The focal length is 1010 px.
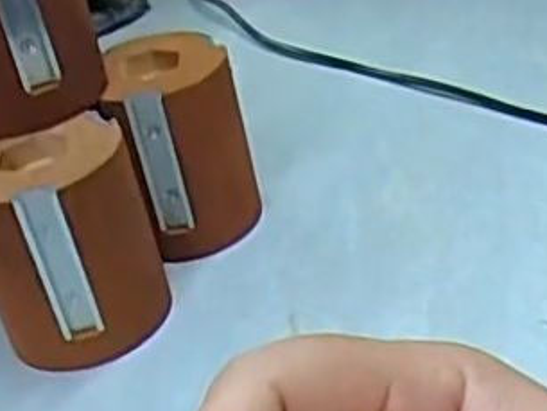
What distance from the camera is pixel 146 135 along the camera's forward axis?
0.521 meters

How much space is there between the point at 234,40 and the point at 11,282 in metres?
0.361

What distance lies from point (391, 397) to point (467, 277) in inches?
13.27

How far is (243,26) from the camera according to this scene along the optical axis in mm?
799

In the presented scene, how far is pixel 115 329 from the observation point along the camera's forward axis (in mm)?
498

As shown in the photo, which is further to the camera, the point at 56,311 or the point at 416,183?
the point at 416,183

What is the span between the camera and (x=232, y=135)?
1.811 ft

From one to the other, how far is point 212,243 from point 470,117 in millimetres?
186

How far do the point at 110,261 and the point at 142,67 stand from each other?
115mm

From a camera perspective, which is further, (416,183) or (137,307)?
(416,183)

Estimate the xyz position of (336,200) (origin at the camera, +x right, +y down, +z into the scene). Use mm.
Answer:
(36, -3, 579)

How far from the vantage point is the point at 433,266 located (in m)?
0.510

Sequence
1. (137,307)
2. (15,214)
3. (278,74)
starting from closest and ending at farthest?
(15,214) < (137,307) < (278,74)

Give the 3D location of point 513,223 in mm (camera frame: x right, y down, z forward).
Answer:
(128, 10, 529)

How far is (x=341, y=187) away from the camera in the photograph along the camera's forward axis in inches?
23.23

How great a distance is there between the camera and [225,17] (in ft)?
2.681

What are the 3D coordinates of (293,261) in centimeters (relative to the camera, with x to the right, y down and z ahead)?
(1.1, 2.9, 53.5)

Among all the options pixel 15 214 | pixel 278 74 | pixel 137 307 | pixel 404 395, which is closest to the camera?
pixel 404 395

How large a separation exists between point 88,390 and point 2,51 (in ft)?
0.524

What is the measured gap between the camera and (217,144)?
0.545m

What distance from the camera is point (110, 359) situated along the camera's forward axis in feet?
1.648

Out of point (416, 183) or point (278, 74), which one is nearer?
point (416, 183)

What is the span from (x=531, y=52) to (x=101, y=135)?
338mm
